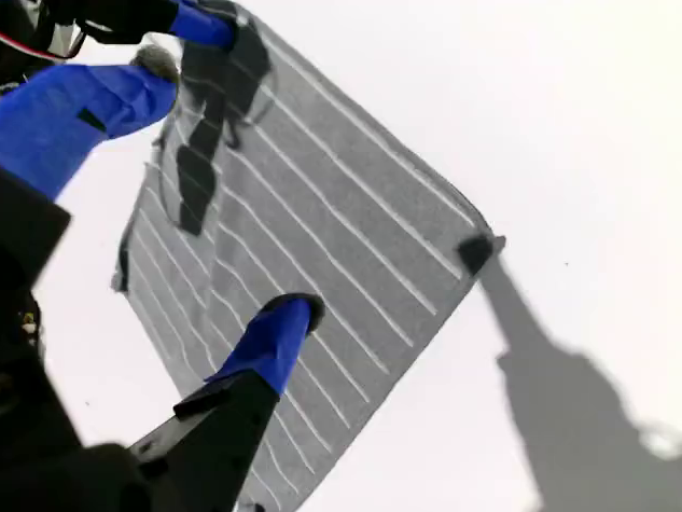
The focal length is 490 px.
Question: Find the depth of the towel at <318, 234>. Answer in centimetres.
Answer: Roughly 32.1 centimetres from the viewpoint.

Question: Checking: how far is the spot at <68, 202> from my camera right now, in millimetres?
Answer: 647 millimetres from the camera.

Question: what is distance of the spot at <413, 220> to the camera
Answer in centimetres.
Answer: Approximately 26.8 centimetres.

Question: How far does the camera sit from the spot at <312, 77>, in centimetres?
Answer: Maybe 31.7 centimetres.

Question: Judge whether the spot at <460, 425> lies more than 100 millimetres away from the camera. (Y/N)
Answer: Y.

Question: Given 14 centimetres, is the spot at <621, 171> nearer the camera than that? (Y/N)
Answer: N.

